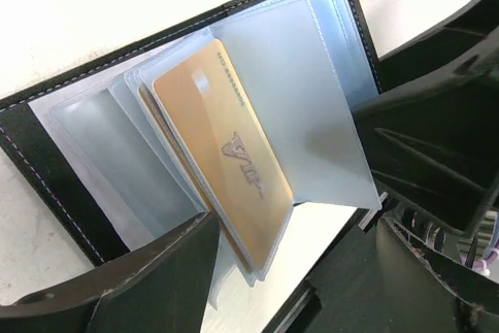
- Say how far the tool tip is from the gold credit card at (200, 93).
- 5.8 centimeters
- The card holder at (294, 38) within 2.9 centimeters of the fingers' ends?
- no
